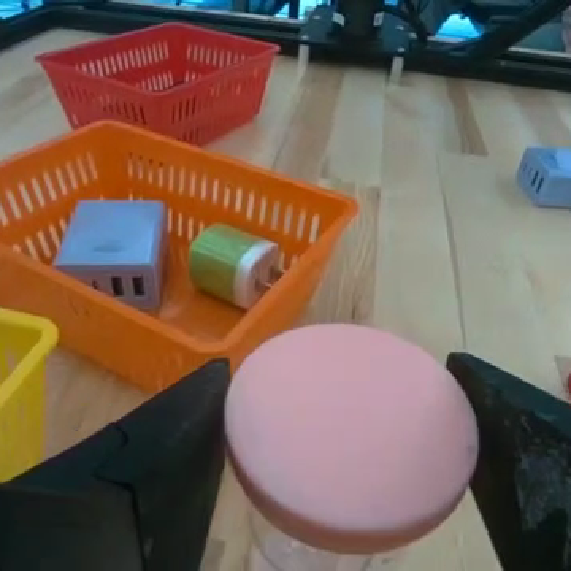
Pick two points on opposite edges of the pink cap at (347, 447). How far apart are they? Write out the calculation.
True span ≈ 4.1 cm
Opposite edges: (229, 447), (478, 447)
Span in pixels = 478 − 229 = 249 px
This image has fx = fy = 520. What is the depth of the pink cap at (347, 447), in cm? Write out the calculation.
Depth = focal length × true span / span in pixels = 520 × 4.1 / 249 = 8.6 cm
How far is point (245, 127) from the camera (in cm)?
42.7
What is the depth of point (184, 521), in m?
0.074
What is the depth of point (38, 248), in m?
0.256
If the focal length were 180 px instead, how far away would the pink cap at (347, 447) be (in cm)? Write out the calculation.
Depth = focal length × true span / span in pixels = 180 × 4.1 / 249 = 3.0 cm
